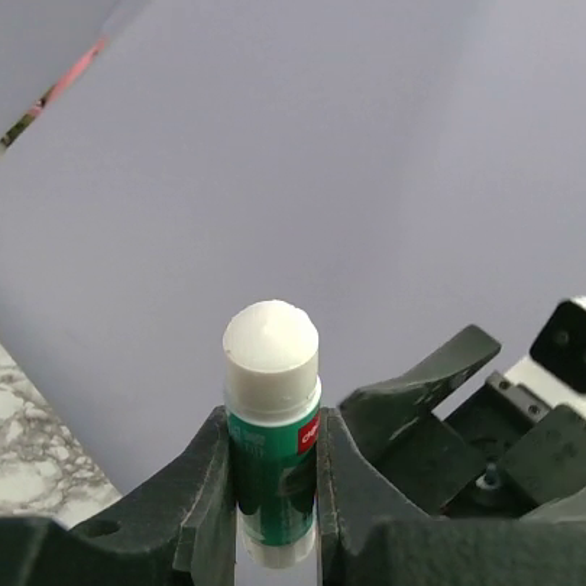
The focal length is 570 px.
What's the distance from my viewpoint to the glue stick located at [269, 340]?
4.0 in.
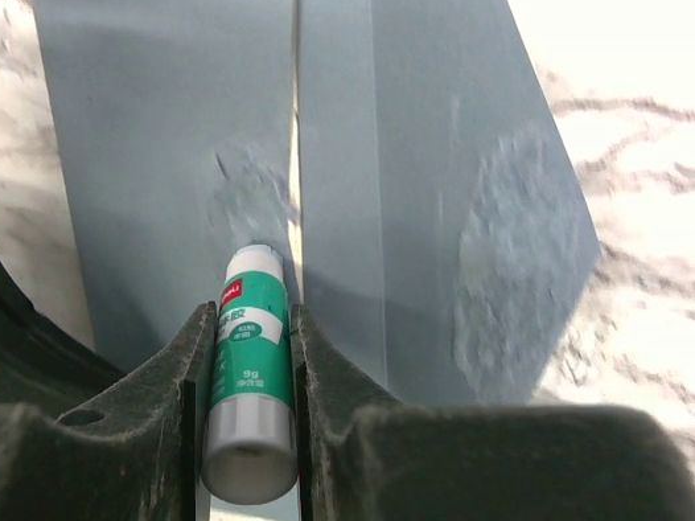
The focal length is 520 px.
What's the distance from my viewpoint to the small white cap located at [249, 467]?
3.9 in.
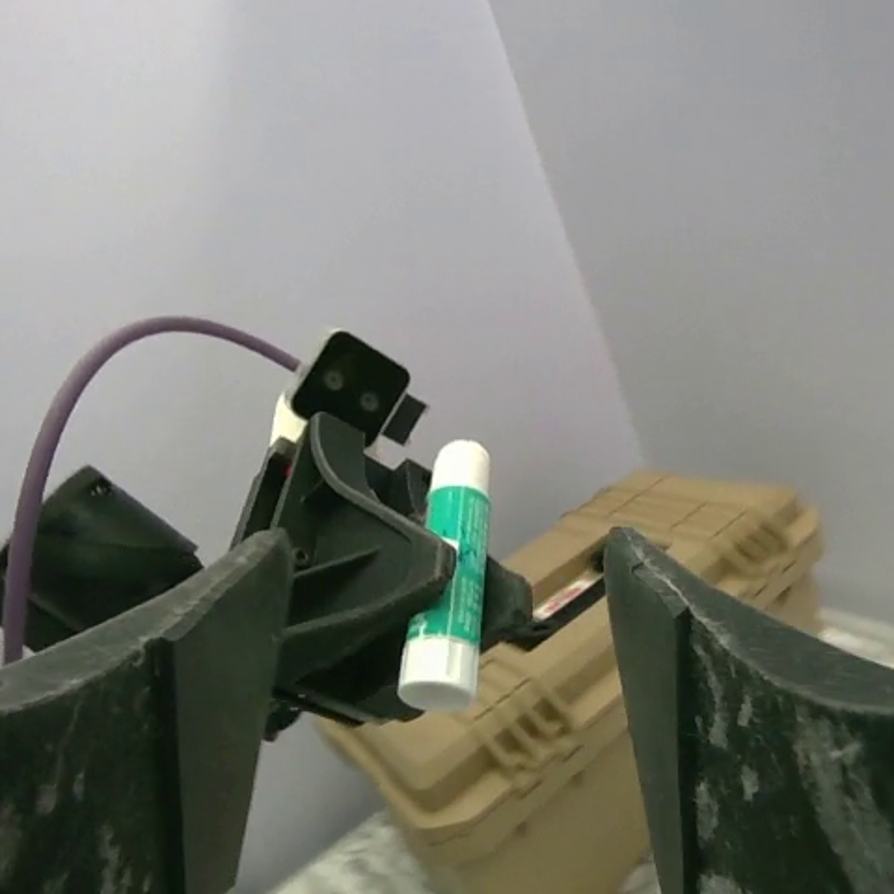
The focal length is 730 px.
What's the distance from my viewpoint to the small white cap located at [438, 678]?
7.0 in.
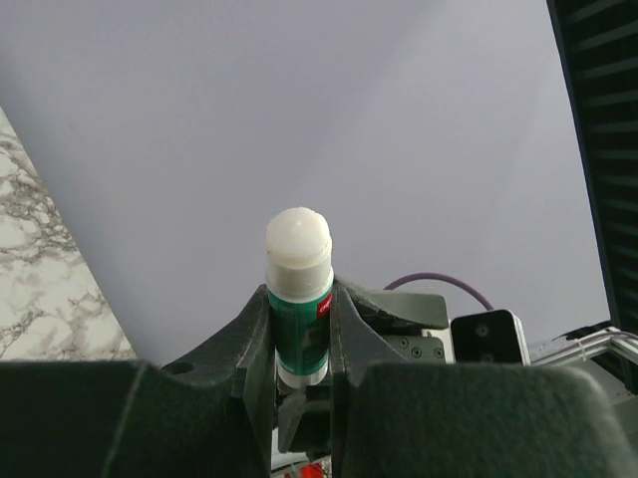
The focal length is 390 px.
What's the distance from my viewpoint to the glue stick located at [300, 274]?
4.0 in.
